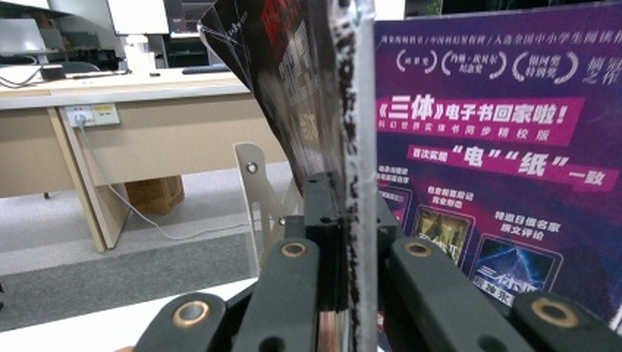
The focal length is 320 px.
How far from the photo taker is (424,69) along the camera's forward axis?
0.690ft

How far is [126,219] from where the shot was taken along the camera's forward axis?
1.660 m

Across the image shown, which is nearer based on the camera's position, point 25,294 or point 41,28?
point 25,294

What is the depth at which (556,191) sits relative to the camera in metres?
0.160

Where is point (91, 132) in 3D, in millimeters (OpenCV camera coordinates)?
(-859, -171, 1238)

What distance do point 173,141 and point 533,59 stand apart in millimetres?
1377

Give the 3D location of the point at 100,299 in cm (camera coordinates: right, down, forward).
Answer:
(-79.8, 47.0, 119.9)

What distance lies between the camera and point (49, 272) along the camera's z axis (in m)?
1.334

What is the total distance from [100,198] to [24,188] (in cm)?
25.5

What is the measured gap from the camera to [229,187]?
2.049m

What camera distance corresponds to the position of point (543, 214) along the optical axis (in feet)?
0.545

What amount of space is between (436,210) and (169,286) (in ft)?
4.245

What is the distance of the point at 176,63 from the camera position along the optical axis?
14.024ft

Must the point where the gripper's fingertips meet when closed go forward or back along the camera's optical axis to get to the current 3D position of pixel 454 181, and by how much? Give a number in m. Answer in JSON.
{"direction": "forward", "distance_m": 0.092}

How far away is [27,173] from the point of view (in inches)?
47.91

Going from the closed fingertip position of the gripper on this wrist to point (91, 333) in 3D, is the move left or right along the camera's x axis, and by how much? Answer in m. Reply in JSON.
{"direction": "left", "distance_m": 0.214}

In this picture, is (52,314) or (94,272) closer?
(52,314)

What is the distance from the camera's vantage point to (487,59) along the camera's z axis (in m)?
0.179

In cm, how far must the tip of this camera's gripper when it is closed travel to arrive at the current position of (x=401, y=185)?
13.8

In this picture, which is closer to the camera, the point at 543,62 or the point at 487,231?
the point at 543,62

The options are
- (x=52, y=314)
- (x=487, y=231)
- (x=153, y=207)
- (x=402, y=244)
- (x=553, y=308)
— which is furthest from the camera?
(x=153, y=207)

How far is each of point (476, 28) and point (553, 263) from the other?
0.135m

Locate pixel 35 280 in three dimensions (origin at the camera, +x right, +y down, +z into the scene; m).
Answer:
(-1.120, 0.426, 1.287)

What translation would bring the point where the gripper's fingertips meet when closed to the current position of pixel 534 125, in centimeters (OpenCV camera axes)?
(10.7, -3.4, 5.1)

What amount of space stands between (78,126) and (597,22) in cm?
148.3

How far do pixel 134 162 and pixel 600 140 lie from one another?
4.859 ft

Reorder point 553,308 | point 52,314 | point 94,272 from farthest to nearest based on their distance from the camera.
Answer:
point 94,272 → point 52,314 → point 553,308
